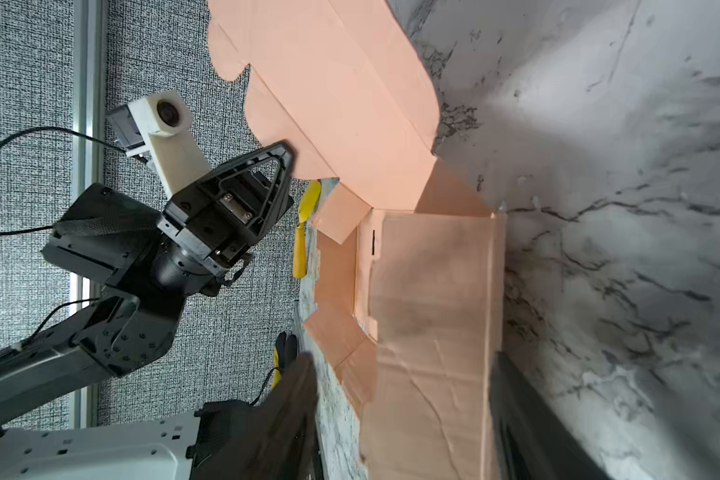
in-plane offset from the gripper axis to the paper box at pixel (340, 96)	left: 3.4 cm / up: 5.9 cm
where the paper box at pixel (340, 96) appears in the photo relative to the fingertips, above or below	above
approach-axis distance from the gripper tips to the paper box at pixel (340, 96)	9.9 cm
